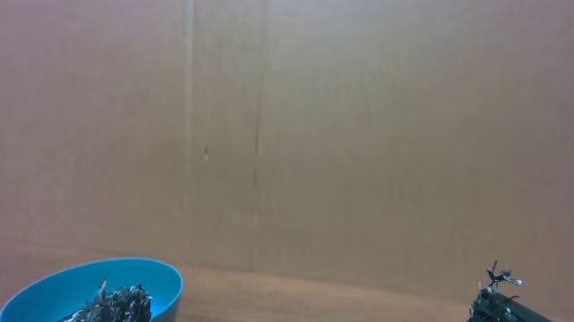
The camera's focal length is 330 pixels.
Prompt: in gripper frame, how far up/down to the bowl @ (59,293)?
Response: Shift 0.212 m down.

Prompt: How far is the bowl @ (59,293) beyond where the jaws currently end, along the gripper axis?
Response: Close to 0.229 m.

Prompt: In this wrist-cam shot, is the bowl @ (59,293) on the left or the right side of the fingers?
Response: Left for the bowl @ (59,293).

